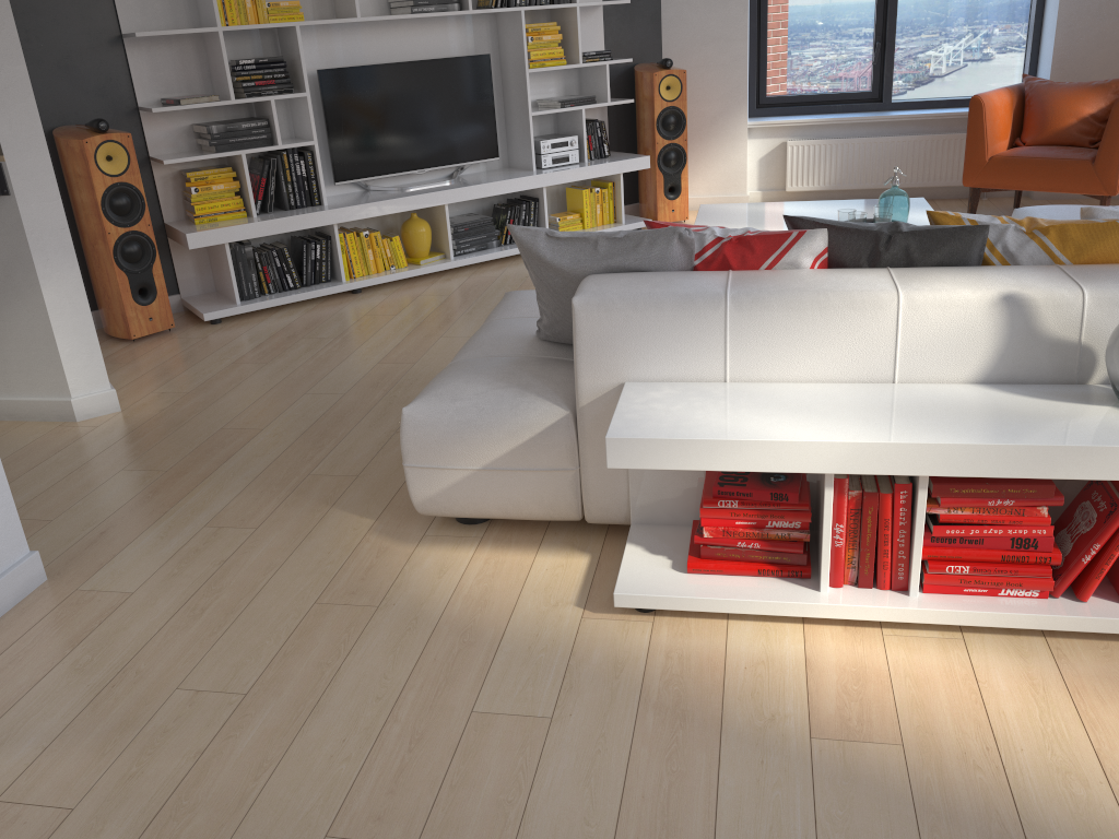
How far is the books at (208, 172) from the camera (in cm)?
518.9
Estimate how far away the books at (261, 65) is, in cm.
515.2
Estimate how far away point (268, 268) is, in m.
5.349
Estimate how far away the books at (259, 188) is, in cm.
532.3
